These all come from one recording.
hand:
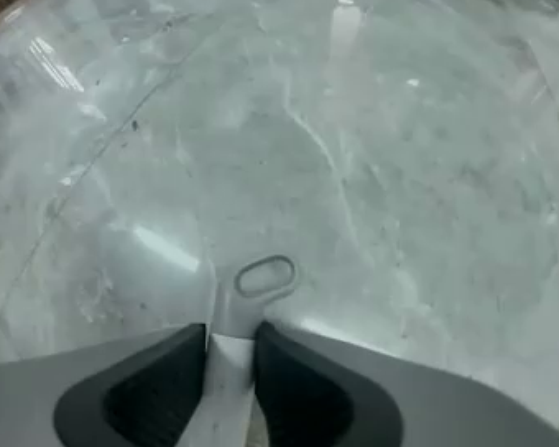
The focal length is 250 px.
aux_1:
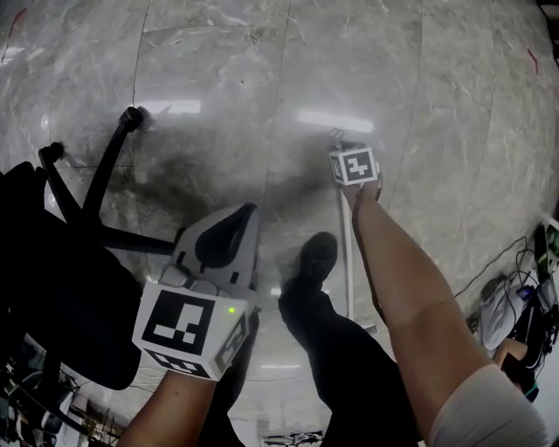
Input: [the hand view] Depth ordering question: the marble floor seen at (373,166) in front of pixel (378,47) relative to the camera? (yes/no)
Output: yes
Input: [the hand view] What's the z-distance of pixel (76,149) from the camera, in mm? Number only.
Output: 180
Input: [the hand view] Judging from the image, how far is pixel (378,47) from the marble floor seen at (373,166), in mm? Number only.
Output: 162
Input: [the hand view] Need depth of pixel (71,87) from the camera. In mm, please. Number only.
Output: 218
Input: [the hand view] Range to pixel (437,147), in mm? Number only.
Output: 179
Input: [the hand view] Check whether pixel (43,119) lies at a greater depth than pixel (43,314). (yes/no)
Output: yes
